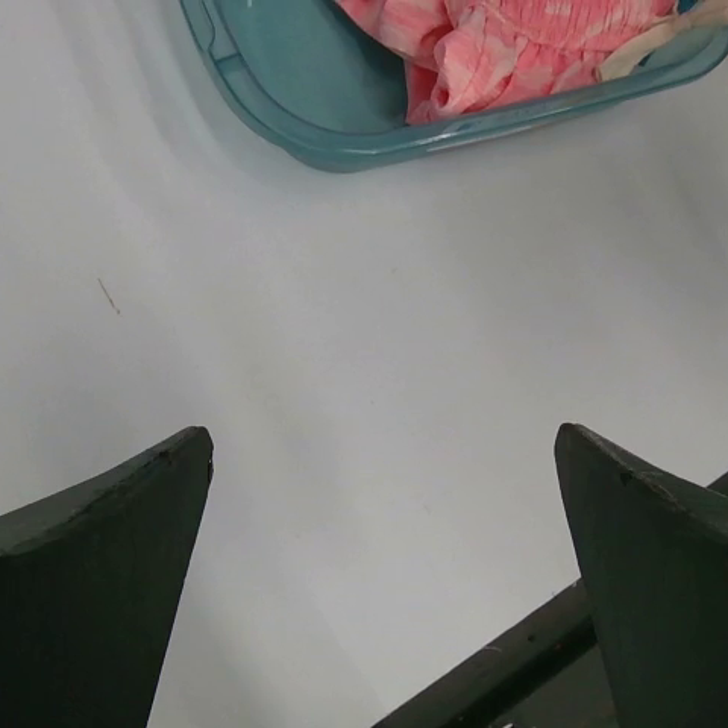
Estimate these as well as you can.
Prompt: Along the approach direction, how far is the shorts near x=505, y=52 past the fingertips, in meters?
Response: 0.298 m

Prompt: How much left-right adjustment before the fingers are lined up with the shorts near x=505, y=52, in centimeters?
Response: 7.5 cm to the right

